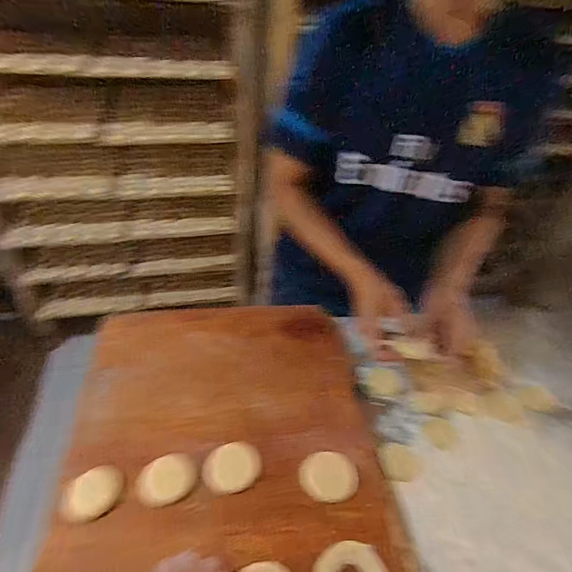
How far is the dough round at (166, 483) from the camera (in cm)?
50.7
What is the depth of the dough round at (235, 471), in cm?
52.5
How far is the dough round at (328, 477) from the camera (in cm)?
51.8
